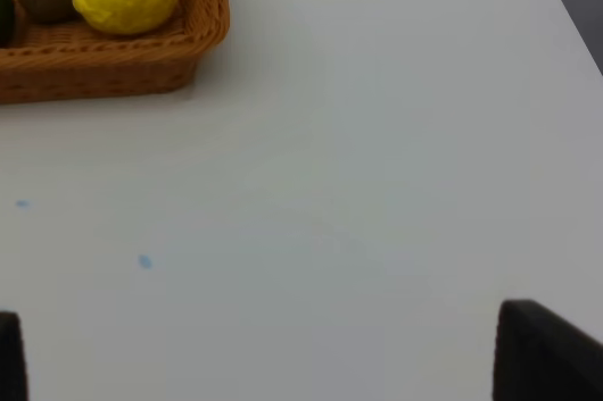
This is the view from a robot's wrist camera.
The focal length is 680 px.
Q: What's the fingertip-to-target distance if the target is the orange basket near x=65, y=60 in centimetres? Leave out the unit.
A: 39
